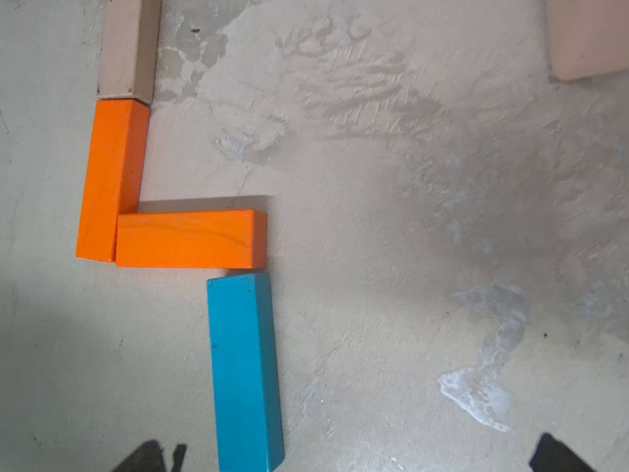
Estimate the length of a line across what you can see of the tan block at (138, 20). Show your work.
Physical size ≈ 3.4 cm
Edge pixels: (104, 17), (159, 22)
Apparent size = √((159 - 104)² + (22 - 17)²) = 55 px
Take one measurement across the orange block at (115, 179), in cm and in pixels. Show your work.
Physical size ≈ 3.2 cm
Edge pixels: (86, 176), (140, 183)
Apparent size = √((140 - 86)² + (183 - 176)²) = 54 px
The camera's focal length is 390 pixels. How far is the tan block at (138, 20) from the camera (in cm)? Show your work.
Distance = focal length · physical size / apparent size = 390 · 3.4 / 55 = 24.1 cm
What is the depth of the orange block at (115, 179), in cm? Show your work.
Distance = focal length · physical size / apparent size = 390 · 3.2 / 54 = 23.1 cm
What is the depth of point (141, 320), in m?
0.237
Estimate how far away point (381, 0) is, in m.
0.202
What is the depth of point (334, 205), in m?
0.202
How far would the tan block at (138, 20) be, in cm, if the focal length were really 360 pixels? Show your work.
Distance = focal length · physical size / apparent size = 360 · 3.4 / 55 = 22.3 cm
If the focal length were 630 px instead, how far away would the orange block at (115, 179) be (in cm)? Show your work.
Distance = focal length · physical size / apparent size = 630 · 3.2 / 54 = 37.3 cm
